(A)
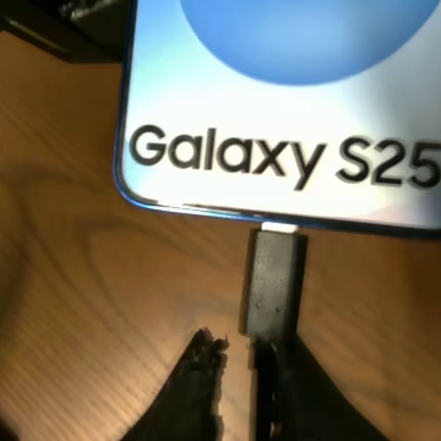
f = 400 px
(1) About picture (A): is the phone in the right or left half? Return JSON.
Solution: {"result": "right"}
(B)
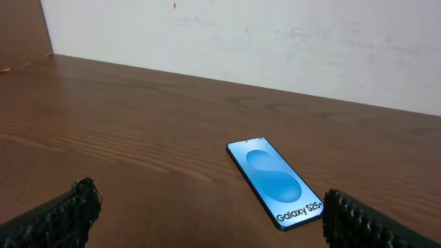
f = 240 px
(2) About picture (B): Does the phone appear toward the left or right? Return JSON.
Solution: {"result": "right"}
